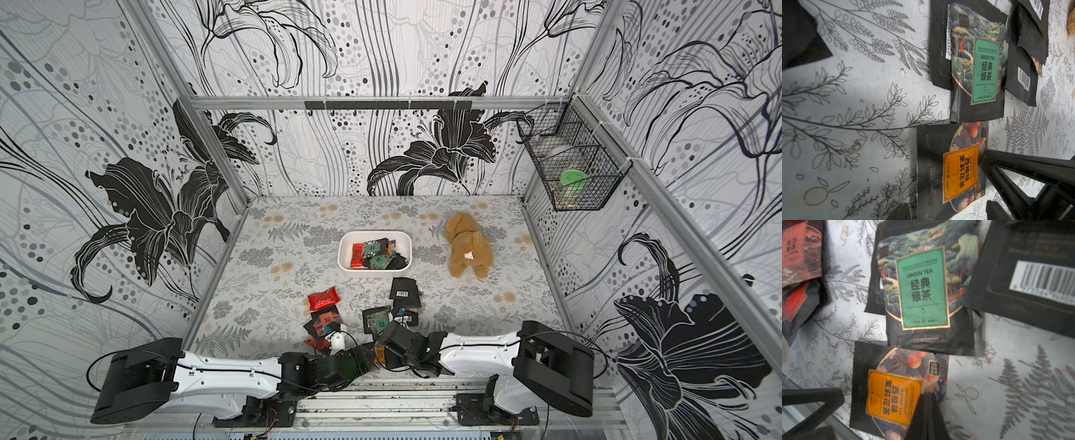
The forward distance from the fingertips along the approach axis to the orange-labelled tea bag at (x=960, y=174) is 4 centimetres.
